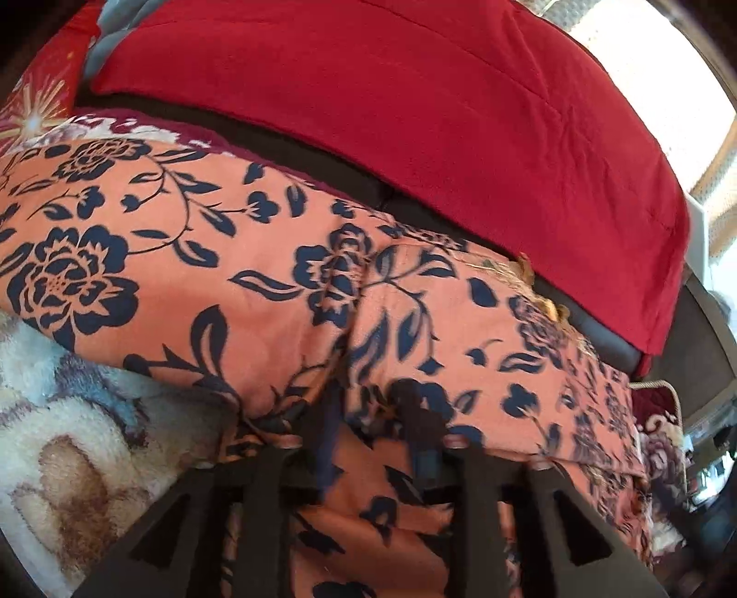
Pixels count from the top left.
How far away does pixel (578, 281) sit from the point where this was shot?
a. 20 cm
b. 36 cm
b. 36 cm
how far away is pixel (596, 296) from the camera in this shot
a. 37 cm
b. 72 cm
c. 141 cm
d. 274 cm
a. 37 cm
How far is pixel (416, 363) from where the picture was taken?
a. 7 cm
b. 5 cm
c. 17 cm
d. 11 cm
d. 11 cm
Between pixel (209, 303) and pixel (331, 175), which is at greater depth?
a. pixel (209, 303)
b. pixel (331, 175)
b. pixel (331, 175)
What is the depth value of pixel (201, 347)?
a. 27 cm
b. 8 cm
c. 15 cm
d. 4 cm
b. 8 cm
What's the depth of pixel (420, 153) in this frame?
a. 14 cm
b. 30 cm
b. 30 cm
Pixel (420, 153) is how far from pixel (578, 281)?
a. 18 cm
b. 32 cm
b. 32 cm
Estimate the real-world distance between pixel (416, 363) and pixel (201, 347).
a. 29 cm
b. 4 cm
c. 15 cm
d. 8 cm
d. 8 cm
